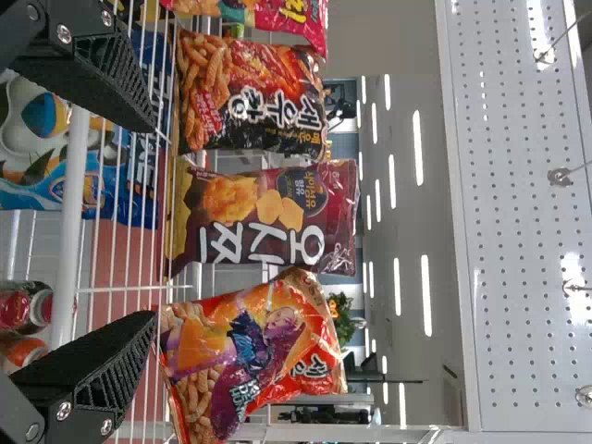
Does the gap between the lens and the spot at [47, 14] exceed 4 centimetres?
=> Yes.
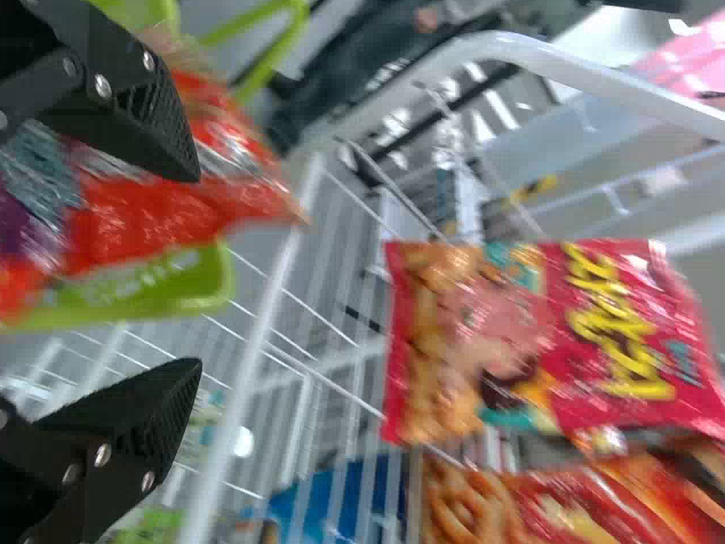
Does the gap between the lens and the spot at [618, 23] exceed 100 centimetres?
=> Yes.
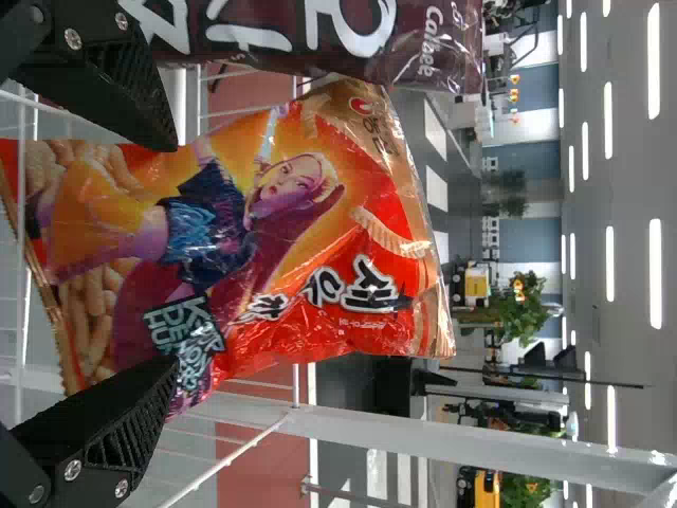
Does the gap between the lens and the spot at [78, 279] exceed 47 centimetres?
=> No.
